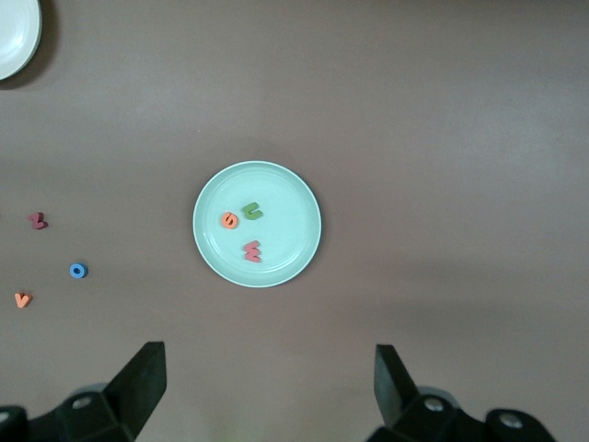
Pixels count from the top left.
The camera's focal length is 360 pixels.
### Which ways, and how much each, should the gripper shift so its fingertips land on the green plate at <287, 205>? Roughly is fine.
Right: 0 cm, up: 4 cm and forward: 41 cm.

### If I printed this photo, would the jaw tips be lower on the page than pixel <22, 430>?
No.

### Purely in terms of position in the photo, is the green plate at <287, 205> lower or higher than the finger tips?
Higher.

